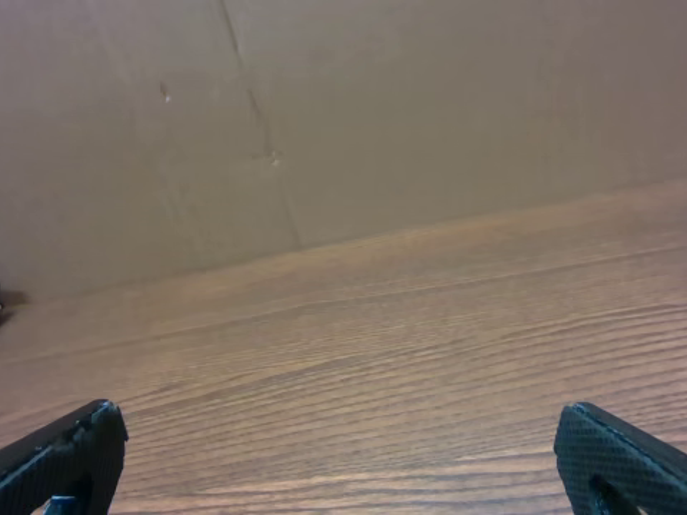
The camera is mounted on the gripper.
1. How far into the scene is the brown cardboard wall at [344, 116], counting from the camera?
21.9 inches
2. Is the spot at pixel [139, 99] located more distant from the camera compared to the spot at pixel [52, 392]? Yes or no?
yes
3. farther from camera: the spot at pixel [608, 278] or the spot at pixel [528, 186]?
the spot at pixel [528, 186]
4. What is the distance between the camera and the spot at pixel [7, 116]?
22.0 inches
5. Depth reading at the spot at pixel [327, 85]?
21.2 inches
